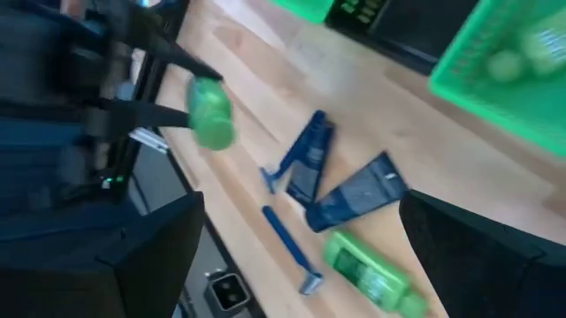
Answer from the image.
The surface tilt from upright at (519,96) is 86 degrees.
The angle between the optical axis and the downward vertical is 43 degrees.
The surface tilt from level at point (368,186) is 15 degrees.
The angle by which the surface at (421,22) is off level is 0 degrees.
